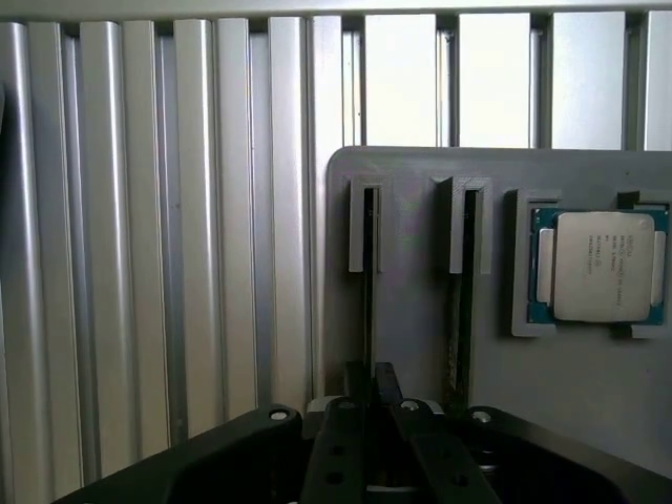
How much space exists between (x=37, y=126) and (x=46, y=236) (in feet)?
0.160

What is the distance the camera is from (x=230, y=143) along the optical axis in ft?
0.592

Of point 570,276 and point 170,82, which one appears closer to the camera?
point 570,276

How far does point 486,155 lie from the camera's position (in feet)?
0.553

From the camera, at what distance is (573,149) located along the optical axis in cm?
17.5

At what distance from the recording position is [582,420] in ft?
0.570

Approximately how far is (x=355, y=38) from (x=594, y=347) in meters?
0.167

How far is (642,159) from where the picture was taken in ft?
0.552

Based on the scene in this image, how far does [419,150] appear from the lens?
0.169 m

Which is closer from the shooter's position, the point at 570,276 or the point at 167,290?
the point at 570,276

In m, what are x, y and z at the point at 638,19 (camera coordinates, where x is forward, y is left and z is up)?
(0.176, -0.131, 0.102)

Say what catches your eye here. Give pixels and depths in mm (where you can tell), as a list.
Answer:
- ram (368,273)
- ribbed aluminium table (159,210): 183 mm

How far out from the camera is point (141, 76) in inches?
7.08

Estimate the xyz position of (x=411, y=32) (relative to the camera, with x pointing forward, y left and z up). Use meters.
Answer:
(0.175, -0.032, 0.096)

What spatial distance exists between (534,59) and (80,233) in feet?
0.705

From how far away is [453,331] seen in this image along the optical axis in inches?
6.61

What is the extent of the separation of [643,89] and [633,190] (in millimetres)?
46
